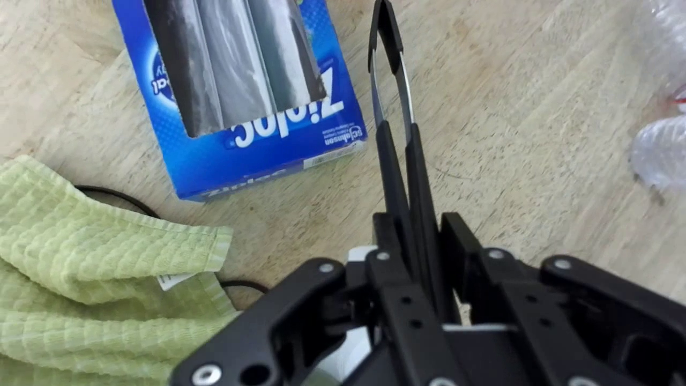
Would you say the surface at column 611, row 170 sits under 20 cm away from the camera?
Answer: No
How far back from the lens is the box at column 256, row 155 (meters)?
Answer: 0.242 m
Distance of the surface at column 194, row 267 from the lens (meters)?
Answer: 0.264 m
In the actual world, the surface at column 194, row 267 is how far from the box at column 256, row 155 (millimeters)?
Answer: 89 mm
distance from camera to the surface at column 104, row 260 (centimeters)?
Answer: 25.3 cm
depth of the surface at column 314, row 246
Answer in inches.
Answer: 12.7 in
